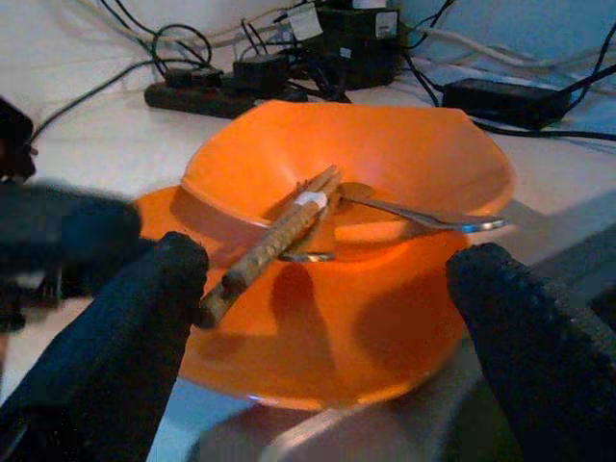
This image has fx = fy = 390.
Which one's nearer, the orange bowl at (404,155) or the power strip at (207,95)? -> The orange bowl
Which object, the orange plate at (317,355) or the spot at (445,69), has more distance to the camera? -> The spot at (445,69)
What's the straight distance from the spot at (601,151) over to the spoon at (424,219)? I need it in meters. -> 0.327 meters
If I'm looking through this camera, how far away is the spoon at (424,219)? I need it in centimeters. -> 17.2 centimeters
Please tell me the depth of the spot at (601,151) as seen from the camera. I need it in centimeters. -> 38.4 centimeters
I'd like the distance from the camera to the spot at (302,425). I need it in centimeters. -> 16.4 centimeters
